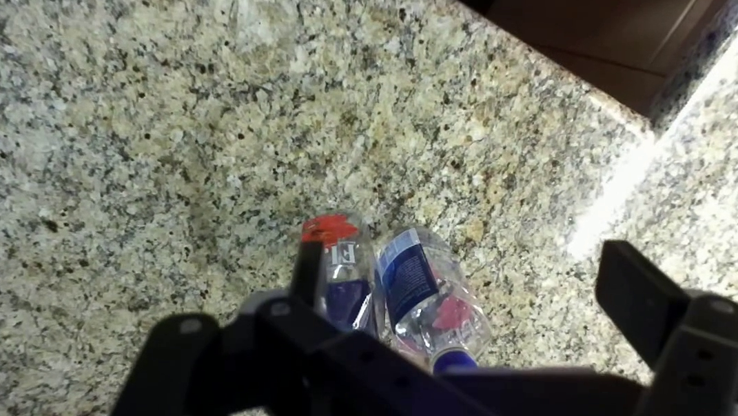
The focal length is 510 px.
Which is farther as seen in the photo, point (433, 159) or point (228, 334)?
point (433, 159)

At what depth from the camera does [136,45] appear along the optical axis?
0.39 m

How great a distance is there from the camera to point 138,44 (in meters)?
0.39

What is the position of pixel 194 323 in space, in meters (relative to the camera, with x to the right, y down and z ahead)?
(-0.038, 0.025, 0.110)

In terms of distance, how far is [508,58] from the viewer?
0.42m

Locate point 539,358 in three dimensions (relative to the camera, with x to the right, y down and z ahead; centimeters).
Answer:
(18.4, 16.3, 54.5)

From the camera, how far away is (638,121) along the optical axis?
0.45 metres

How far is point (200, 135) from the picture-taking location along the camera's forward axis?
41.9 centimetres

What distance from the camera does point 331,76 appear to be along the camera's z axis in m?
0.41

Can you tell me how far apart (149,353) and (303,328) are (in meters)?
0.03

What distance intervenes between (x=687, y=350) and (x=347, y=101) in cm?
35.5

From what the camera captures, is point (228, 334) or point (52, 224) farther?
point (52, 224)

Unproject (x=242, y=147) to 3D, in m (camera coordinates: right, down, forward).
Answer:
(-0.106, -0.051, 0.426)

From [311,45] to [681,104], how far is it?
0.33 m

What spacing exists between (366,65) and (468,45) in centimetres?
8.5

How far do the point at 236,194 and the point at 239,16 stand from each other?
14.6cm

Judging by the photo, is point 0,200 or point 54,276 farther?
point 54,276

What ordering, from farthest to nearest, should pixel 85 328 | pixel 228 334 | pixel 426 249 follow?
pixel 85 328, pixel 426 249, pixel 228 334

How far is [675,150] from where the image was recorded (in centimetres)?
46.5

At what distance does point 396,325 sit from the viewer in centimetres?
36.4

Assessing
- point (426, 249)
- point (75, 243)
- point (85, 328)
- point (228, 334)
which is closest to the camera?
point (228, 334)

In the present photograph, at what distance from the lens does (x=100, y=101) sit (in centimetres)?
40.2
